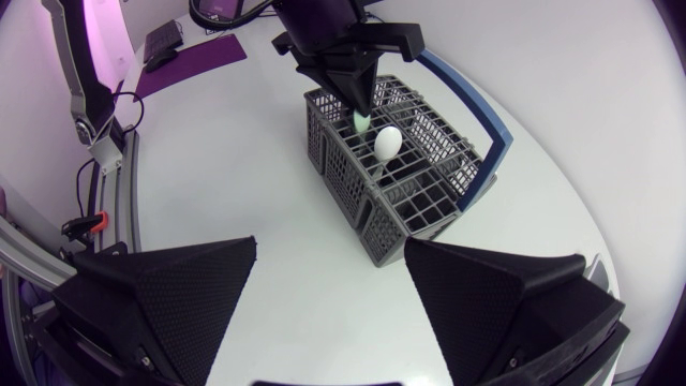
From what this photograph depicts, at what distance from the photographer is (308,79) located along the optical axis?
52.3 cm

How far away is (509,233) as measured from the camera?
0.33 metres

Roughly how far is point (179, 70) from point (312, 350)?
743mm

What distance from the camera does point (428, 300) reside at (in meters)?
0.09

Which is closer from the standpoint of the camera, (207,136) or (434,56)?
(434,56)

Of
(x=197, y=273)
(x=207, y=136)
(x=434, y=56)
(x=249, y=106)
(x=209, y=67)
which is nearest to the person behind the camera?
(x=197, y=273)

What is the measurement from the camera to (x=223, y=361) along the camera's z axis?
0.685 ft

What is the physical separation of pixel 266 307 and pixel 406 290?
176 millimetres

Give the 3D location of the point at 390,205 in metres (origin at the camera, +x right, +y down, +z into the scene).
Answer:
(0.051, 0.022, 0.211)

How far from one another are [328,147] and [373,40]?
16.5 cm

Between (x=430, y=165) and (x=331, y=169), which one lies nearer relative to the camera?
(x=430, y=165)

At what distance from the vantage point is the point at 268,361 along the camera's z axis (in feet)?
0.71

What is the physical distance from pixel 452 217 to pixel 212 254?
0.674 ft

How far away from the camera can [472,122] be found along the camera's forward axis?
1.594 ft

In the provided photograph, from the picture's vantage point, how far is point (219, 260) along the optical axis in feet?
0.26

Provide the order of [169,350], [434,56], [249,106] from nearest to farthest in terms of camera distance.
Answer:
[169,350]
[434,56]
[249,106]

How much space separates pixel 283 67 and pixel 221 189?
0.37 m

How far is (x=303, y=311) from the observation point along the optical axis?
25.8 cm

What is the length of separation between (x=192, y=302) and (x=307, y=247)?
25.1cm

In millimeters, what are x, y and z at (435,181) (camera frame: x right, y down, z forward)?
(101, 1, 227)

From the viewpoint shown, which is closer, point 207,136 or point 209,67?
point 207,136

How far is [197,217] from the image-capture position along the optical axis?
31.6cm

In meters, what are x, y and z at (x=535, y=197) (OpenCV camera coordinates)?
(0.419, 0.036, 0.377)
